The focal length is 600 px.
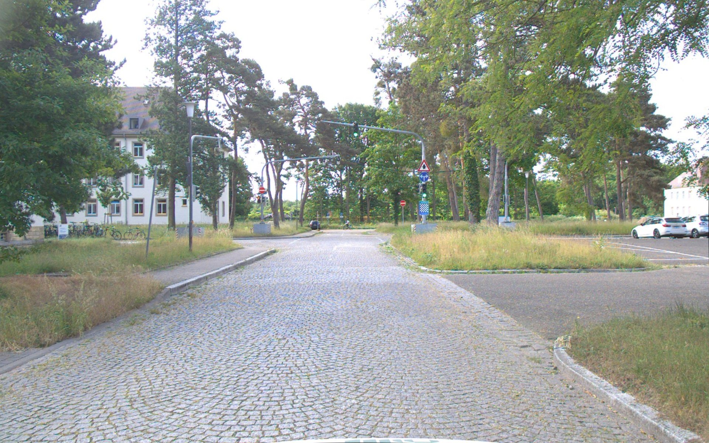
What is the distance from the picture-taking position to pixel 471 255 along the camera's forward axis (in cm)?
2007

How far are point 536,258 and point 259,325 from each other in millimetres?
12037

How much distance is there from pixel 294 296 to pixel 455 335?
14.4ft

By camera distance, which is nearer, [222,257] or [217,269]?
[217,269]

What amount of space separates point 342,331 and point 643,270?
12224 millimetres

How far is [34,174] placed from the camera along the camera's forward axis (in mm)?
9471

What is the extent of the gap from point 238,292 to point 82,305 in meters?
4.16

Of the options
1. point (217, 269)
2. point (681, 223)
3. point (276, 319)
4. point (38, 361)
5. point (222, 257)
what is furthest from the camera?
point (681, 223)

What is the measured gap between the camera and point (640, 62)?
23.9 ft

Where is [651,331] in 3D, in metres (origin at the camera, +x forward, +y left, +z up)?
(6.76, -3.30, -1.23)

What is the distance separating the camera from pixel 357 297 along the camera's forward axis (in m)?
11.5

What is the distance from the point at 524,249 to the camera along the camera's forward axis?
62.5 feet

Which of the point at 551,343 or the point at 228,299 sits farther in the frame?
the point at 228,299

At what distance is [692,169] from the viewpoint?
8.19m

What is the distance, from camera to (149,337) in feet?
26.6

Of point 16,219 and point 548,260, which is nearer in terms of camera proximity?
point 16,219

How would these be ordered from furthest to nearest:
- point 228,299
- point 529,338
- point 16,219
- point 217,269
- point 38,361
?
1. point 217,269
2. point 228,299
3. point 16,219
4. point 529,338
5. point 38,361

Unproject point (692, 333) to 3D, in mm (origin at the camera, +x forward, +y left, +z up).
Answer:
(6571, -3659, -1220)

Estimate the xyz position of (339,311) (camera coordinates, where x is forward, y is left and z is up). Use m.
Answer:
(9.77, 0.34, -1.46)

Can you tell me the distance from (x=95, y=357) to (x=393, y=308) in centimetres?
495

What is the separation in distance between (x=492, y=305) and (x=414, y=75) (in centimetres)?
448

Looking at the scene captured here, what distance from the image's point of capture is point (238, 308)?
1027cm

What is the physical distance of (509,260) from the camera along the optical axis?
18.0 m
